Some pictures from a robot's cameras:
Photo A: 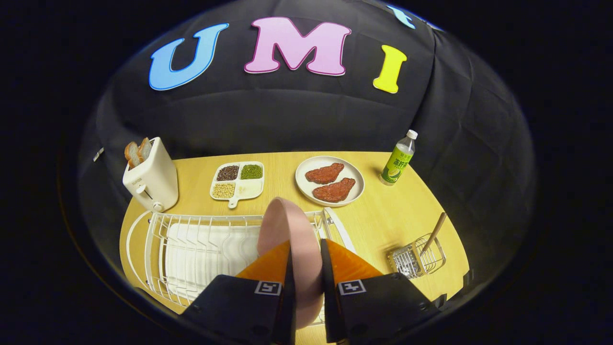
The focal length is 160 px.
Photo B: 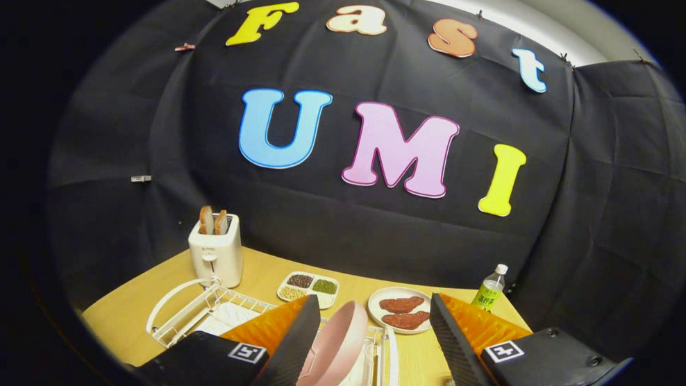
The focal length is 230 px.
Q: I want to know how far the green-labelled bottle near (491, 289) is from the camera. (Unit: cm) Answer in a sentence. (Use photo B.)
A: The green-labelled bottle near (491, 289) sits about 41.8 centimeters away.
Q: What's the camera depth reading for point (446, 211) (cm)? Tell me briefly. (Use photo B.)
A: Roughly 72.3 centimeters from the viewpoint.
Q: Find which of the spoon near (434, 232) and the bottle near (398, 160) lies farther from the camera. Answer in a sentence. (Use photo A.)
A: It would be the bottle.
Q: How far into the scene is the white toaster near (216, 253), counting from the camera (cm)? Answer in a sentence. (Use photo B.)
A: It's roughly 45.3 centimeters from the lens.
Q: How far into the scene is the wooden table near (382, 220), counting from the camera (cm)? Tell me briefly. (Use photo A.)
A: Around 36.0 centimeters.
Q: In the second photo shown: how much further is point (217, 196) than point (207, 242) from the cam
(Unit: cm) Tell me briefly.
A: Roughly 31.8 centimeters farther from the camera.
